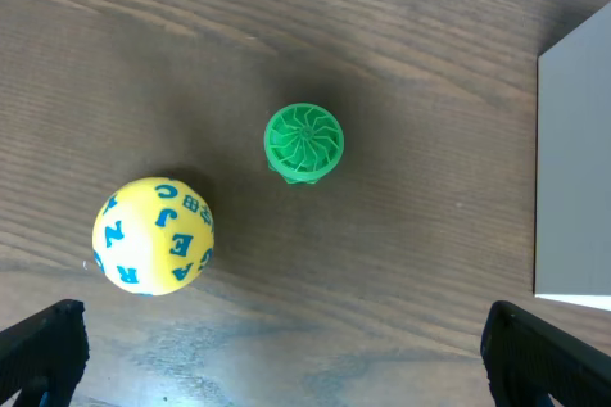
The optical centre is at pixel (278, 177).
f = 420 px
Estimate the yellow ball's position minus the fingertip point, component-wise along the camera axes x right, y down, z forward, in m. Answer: (-0.062, -0.012, 0.115)
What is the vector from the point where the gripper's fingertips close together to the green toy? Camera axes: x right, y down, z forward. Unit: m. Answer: (0.016, -0.063, 0.171)
